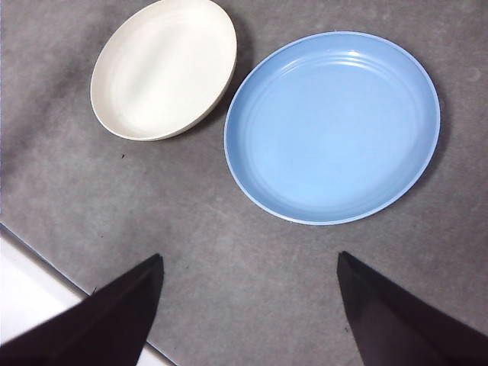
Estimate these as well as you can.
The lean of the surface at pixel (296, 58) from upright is 50 degrees.
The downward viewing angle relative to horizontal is 64 degrees.
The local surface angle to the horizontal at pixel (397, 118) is 11 degrees.
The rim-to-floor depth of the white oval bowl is 0.023 m.
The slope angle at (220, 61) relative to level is 13 degrees.
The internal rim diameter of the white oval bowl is 0.180 m.
